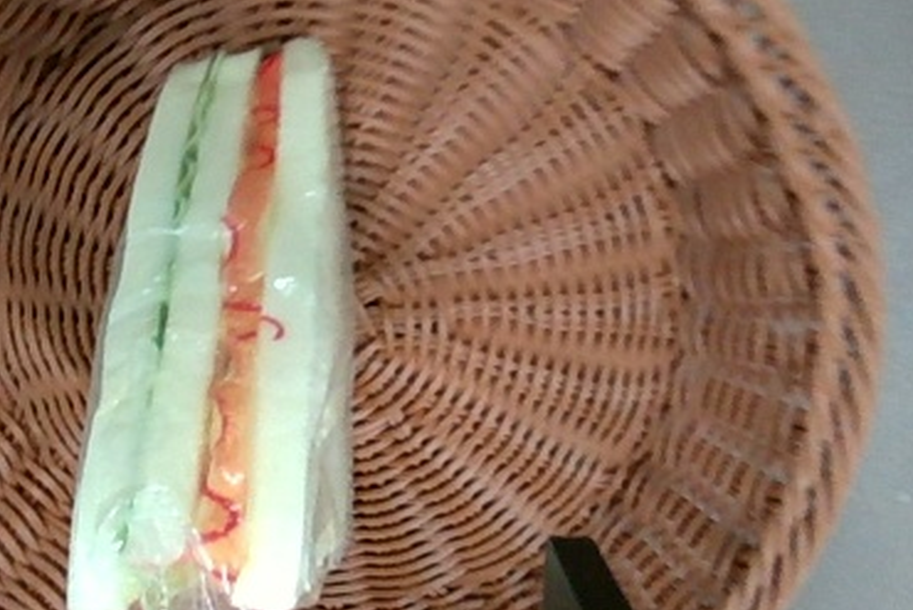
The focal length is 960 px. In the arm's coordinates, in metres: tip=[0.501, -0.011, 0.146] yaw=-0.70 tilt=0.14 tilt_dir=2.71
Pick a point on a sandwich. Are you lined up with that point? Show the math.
Sandwich: at (218, 356)
Spot straight below the gripper: (314, 444)
Offset right in the picture ≈ -0.024 m
Offset up in the picture ≈ 0.015 m
Picture right, in the arm's axes = (cos(yaw), sin(yaw)) = (cos(-0.70), sin(-0.70)) = (0.765, -0.644)
Picture up, in the arm's axes = (-sin(yaw), cos(yaw)) = (0.644, 0.765)
Move = offset right · picture right + offset up · picture up = -0.024 · (0.765, -0.644) + 0.015 · (0.644, 0.765) = (-0.009, 0.027) m
New position = tip + move = (0.501, -0.011) + (-0.009, 0.027) = (0.492, 0.016) m
Length of the move = √((-0.009)² + 0.027²) = 0.028 m
Lined up (within 0.02 m)? 0.028 ≥ 0.02, so no
